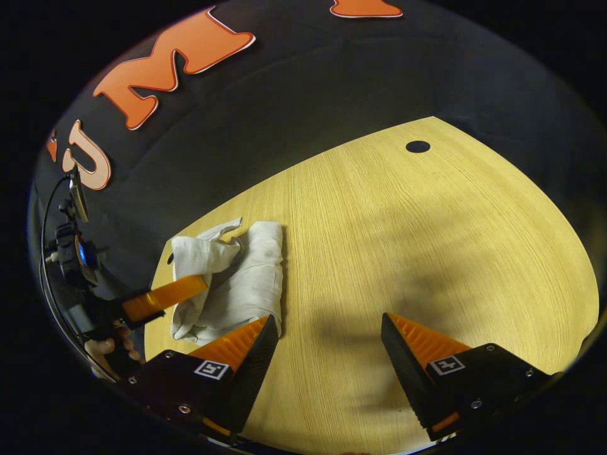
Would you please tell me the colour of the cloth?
The cloth is white.
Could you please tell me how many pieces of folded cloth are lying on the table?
One piece
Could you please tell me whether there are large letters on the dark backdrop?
Yes, there are large letters on the dark backdrop.
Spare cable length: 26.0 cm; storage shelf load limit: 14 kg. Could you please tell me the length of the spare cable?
The spare cable is 26.0 cm long.
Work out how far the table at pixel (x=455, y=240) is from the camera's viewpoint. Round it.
0.22 m.
